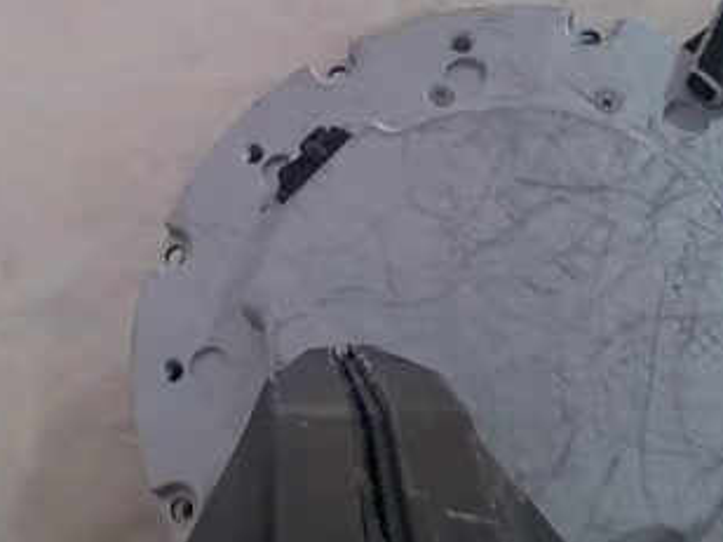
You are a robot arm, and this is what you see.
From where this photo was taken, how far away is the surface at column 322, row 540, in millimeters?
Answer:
63 mm.
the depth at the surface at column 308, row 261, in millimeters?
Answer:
117 mm.
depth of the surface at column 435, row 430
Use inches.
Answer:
3 in.
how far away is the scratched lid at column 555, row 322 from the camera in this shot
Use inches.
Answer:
4 in.
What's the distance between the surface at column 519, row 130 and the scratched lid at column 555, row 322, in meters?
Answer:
0.03 m.
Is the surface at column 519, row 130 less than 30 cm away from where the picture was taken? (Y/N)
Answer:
Y.
